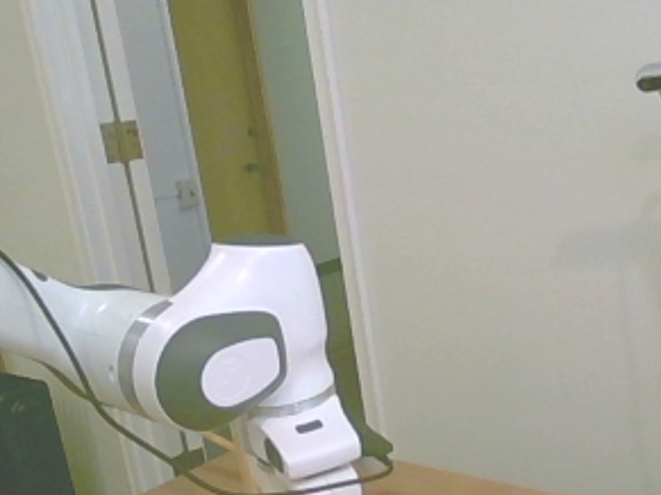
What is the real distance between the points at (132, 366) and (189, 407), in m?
0.052
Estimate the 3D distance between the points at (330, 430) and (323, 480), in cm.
4.0
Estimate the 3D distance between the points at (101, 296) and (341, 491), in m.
0.242
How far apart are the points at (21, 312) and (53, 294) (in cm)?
3.0
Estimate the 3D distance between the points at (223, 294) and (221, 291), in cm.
0.2
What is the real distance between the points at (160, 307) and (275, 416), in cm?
12.7
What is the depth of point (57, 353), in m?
0.677
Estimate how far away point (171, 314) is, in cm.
64.1
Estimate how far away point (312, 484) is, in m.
0.688
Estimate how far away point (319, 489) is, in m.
0.687
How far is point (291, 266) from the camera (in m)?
0.688
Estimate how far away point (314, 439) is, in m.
0.697
